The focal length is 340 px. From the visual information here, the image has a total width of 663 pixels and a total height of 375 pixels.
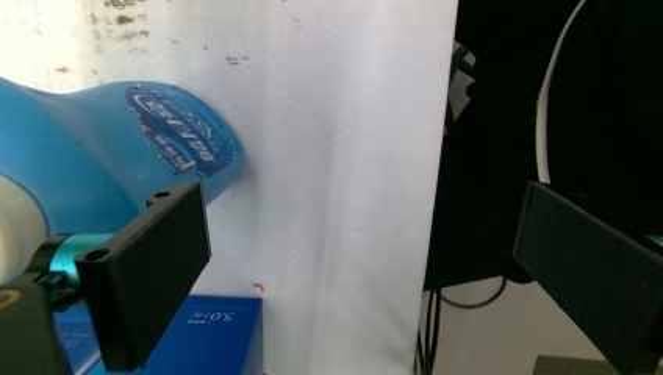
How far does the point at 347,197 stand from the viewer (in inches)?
11.07

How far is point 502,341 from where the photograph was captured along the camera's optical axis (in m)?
1.14

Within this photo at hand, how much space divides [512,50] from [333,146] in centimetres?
24.3

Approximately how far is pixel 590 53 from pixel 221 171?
12.86 inches

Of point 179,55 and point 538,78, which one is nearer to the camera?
point 179,55

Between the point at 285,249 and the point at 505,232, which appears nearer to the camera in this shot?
the point at 285,249

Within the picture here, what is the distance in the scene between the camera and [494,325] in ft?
3.66

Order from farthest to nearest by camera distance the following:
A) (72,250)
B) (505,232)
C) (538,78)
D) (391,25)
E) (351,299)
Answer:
(505,232), (538,78), (351,299), (391,25), (72,250)

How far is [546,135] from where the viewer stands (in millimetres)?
343

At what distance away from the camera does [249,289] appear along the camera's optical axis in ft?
0.98

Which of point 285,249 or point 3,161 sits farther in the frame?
point 285,249

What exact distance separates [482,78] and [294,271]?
0.30 metres

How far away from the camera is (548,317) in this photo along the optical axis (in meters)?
1.12

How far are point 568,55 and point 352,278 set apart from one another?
28.8 cm

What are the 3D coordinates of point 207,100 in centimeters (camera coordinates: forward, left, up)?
(25.9, 9.5, 6.6)

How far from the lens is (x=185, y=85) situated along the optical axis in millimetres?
255

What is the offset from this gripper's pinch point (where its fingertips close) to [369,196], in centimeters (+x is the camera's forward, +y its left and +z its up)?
(16.8, -2.2, 0.1)

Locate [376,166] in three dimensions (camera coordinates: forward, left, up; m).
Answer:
(0.275, -0.036, 0.017)

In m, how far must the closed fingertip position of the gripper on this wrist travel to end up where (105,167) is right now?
0.09

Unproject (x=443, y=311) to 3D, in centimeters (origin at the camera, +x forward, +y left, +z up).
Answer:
(109.4, -36.1, -40.1)

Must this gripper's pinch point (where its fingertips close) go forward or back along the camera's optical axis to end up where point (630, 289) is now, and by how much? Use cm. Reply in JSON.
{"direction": "back", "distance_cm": 4.8}

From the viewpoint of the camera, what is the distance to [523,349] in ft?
3.78

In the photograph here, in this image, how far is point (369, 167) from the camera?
275mm

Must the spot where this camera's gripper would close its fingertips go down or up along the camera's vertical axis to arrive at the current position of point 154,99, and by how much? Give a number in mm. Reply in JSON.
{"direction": "up", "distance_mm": 57}

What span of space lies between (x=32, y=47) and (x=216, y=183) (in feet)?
0.60

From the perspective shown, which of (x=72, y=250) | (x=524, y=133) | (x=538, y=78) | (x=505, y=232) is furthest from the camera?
(x=505, y=232)

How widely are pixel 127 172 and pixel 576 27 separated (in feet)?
1.24
